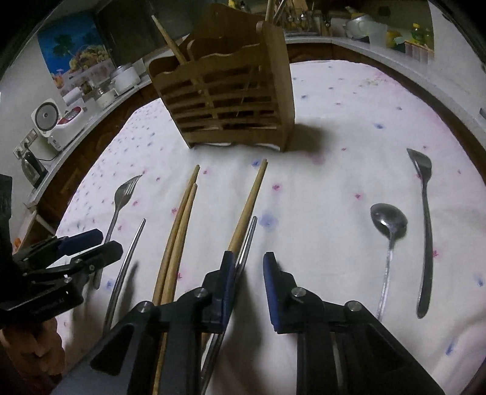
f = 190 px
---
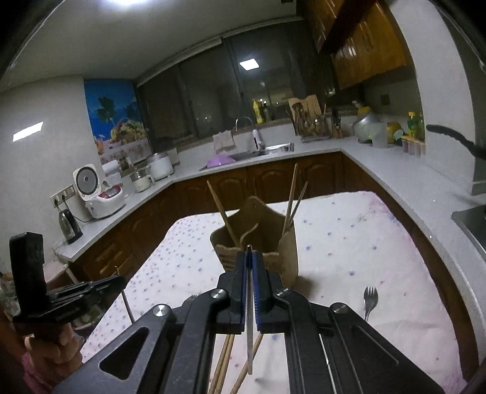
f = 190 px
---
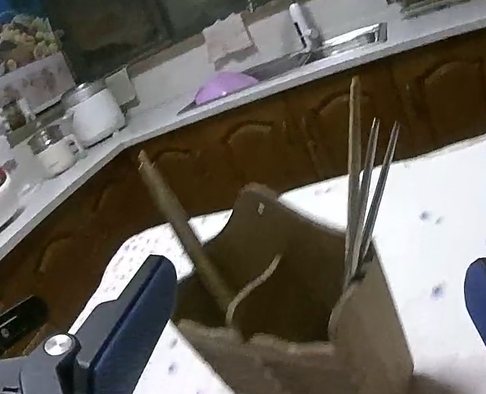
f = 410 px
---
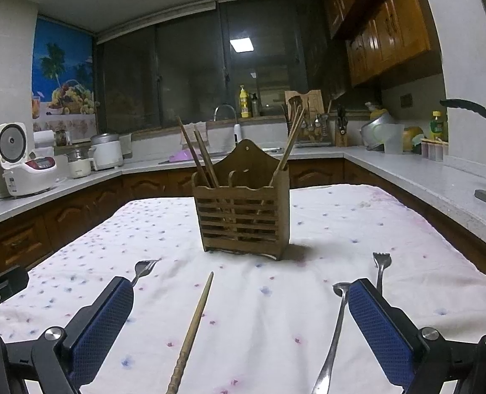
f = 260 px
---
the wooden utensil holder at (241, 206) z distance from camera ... 396 millimeters
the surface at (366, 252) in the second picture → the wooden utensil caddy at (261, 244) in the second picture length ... 246 millimeters
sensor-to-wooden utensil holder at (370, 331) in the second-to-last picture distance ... 223 millimeters
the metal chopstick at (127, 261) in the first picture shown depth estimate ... 157 millimeters
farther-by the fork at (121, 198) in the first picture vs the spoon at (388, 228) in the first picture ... 109 millimeters
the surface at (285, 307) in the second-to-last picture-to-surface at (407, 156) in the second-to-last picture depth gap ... 987 millimeters
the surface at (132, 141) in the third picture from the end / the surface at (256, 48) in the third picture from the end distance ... 1798 millimeters
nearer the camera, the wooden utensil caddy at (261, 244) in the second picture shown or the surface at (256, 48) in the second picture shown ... The wooden utensil caddy at (261, 244) in the second picture shown
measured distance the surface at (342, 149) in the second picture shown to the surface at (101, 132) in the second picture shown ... 2248 millimeters
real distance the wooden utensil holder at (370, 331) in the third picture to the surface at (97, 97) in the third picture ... 1801 millimeters
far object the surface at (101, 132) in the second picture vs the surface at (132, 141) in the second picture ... The surface at (132, 141) in the second picture
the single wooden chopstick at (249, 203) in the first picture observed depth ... 161 millimeters
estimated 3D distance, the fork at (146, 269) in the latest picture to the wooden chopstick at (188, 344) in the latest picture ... 186 millimeters
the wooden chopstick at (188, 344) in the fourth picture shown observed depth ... 226 millimeters
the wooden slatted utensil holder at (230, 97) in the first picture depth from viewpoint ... 160 millimeters
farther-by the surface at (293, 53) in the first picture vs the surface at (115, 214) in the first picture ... 613 millimeters
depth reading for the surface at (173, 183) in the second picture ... 1595 millimeters
